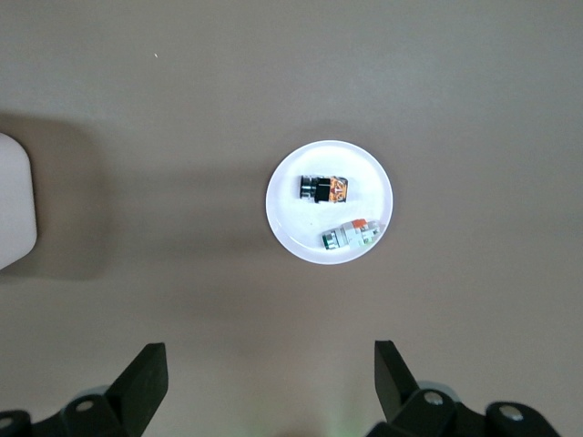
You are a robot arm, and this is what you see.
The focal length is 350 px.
**please estimate depth for the plate at 327,159
[metres]**
0.513 meters

**the depth at the surface at 251,387? [metres]**
0.620 meters

**Distance of the plate at 327,159 relative to the surface at 123,192? [metres]**
0.316 meters

**In this picture, how far from the camera is the surface at 370,360? [metres]**
0.598 meters

**How far off is the surface at 123,192 from whoever took this picture? [metres]**
0.540 meters

**If I'm looking through this camera, how far away is the surface at 28,105? [metres]**
0.512 meters

